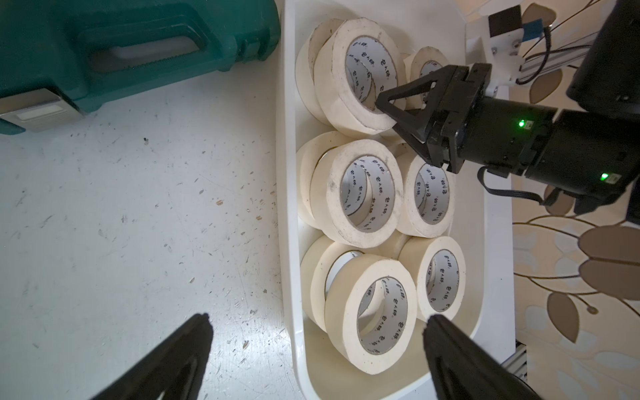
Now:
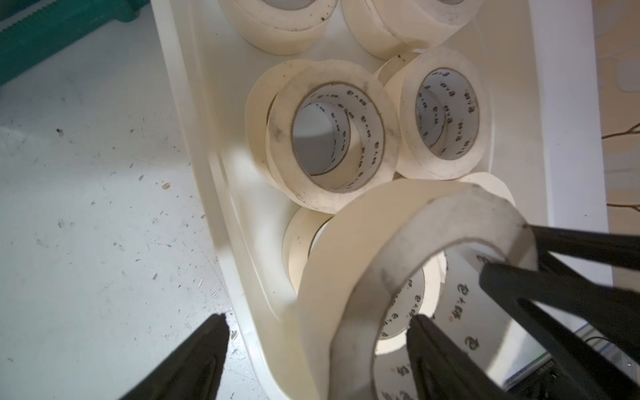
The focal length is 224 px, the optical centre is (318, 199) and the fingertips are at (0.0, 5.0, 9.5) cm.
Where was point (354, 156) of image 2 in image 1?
[367, 205]
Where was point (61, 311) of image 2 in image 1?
[100, 302]
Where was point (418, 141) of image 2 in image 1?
[414, 207]
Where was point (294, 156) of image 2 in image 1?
[340, 202]
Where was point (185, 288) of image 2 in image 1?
[215, 295]
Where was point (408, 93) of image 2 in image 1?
[411, 172]
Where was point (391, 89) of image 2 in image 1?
[400, 165]
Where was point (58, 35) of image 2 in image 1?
[183, 75]
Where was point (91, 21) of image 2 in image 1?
[207, 69]
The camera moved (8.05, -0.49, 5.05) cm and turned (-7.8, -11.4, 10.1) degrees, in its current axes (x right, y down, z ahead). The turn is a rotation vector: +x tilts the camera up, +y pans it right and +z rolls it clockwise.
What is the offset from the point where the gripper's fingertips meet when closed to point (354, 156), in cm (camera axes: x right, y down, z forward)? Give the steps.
Match in image 1: (367, 205)
Lens distortion: small
With the camera's turn undone = (367, 205) rotated by (7.8, 11.4, -10.1) degrees = (415, 160)
Shift in x = 415 − 354 = 61 px
Pixels from centre = 415 − 318 = 97 px
Depth = (focal length × move right − pixels from centre × move ahead) / shift = (224 × 8.05 − 97 × 5.05) / 61 = (1803.2 − 489.85) / 61 = 1313.35 / 61 = 21.5 cm
Right of the camera ≈ 3.5 cm
Down from the camera ≈ -3.8 cm
From the fingertips = (right, down, depth) − fingertips = (3.5, -3.8, 21.5) − (0.0, 5.0, 9.5) = (3.5, -8.8, 12.0) cm
Is that point where the fingertips would close? no
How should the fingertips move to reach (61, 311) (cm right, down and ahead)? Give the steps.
Match in image 1: (100, 302)
Lens distortion: small
With the camera's turn undone = (100, 302) rotated by (7.8, 11.4, -10.1) degrees = (196, 282)
Shift in x = 196 − 61 = 135 px
Pixels from centre = 196 − 318 = -122 px
Depth = (focal length × move right − pixels from centre × move ahead) / shift = (224 × 8.05 − (-122) × 5.05) / 135 = (1803.2 − (-616.1)) / 135 = 2419.3 / 135 = 17.9 cm
Right of the camera ≈ -20.7 cm
Down from the camera ≈ 8.5 cm
From the fingertips = (right, down, depth) − fingertips = (-20.7, 8.5, 17.9) − (0.0, 5.0, 9.5) = (-20.7, 3.5, 8.4) cm
Is that point where the fingertips would close? no
